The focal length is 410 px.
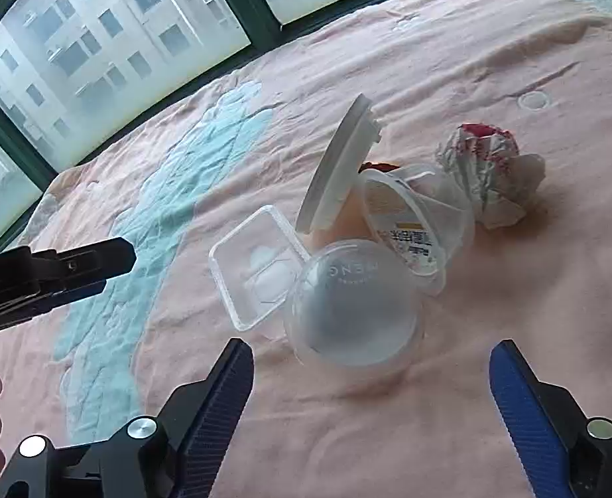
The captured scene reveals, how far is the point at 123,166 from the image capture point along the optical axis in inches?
24.94

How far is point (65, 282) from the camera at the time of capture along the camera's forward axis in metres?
0.169

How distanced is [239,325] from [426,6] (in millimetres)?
472

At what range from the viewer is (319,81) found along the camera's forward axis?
17.31 inches

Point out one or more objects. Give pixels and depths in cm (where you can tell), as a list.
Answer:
- crumpled wrapper (490,173): 18.2 cm
- clear rectangular tray (256,276)
- clear dome lid (355,313)
- white round lid (336,166): 21.0 cm
- small labelled cup (411,220)

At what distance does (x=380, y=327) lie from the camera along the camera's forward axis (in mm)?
188

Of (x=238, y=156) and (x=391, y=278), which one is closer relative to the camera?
(x=391, y=278)

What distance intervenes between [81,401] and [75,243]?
306 mm

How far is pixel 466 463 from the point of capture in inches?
5.54

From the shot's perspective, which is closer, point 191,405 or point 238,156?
point 191,405

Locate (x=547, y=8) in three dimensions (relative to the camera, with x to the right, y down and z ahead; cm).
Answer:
(25.1, -26.4, 32.9)

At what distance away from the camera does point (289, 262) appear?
274 millimetres

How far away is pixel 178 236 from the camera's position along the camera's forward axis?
0.379m

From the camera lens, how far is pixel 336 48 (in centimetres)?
49.5

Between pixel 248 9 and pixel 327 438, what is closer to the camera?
pixel 327 438

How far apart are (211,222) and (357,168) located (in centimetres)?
18.5

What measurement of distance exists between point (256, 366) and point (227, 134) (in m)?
0.329

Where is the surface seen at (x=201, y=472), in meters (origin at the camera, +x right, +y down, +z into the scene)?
(-0.024, 0.048, 0.077)
